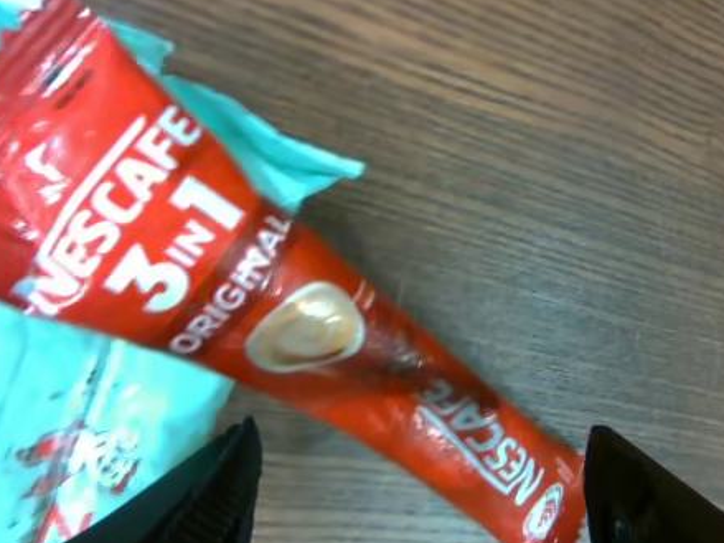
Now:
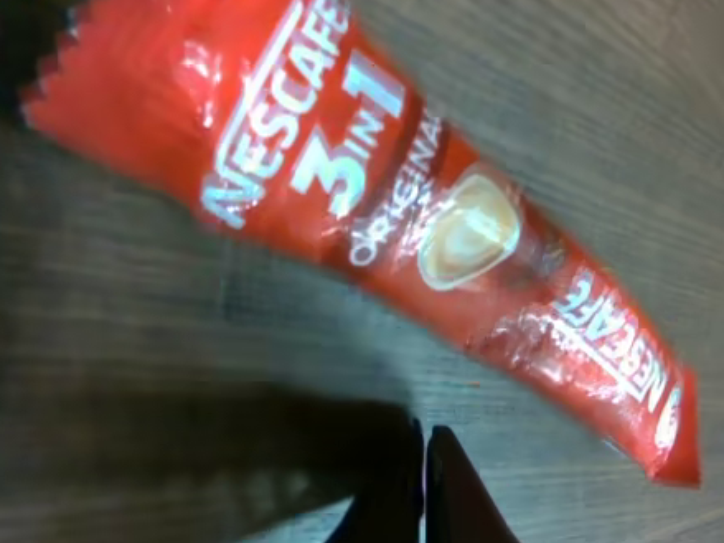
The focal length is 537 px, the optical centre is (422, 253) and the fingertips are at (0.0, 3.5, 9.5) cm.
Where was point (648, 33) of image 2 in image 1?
[688, 153]
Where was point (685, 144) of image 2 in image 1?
out of view
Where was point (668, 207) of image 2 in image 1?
out of view
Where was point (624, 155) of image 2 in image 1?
[677, 243]
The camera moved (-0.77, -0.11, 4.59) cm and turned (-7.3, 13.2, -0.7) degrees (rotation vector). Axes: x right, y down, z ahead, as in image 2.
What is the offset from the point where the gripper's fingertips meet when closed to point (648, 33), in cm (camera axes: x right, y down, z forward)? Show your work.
Same point in image 1: (688, 153)
Lens distortion: small
With the camera's turn undone = (688, 153) rotated by (7.3, -13.2, 0.7) degrees = (554, 94)
Shift in x = 554 - 648 = -94 px
Pixels from centre = 554 - 422 = 132 px
Depth = (focal length * move right - pixels from centre * move ahead) / shift = (537 * (-0.77) - 132 * 4.59) / (-94) = (-413.49 - 605.88) / (-94) = -1019.37 / (-94) = 10.8 cm
Right of the camera = (x - centre x) * depth / focal length = (648 - 422) * 10.8 / 537 = 4.5 cm
Down from the camera = (y - centre y) * depth / focal length = (33 - 253) * 10.8 / 537 = -4.4 cm
Offset = (right, down, depth) - fingertips = (4.5, -4.4, 10.8) - (0.0, 3.5, 9.5) = (4.5, -7.9, 1.3) cm
Would closing now pinch that exact spot? no
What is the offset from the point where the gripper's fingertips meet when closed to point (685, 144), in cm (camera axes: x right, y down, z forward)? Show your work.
Same point in image 1: out of view, so can't triangulate
Depth ≈ 12.6 cm
Right of the camera = (x - centre x) * depth / focal length = (685 - 422) * 12.6 / 537 = 6.2 cm
Down from the camera = (y - centre y) * depth / focal length = (144 - 253) * 12.6 / 537 = -2.6 cm
Offset = (right, down, depth) - fingertips = (6.2, -2.6, 12.6) - (0.0, 3.5, 9.5) = (6.2, -6.1, 3.1) cm
Would closing now pinch that exact spot? no
